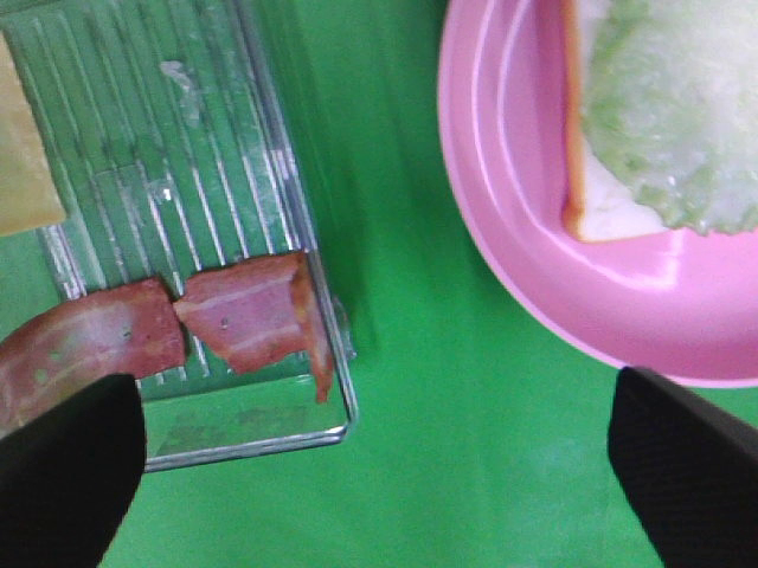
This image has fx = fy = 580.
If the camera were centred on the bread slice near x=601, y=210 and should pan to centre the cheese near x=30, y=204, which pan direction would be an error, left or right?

right

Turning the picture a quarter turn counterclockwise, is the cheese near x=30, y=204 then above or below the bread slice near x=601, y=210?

below

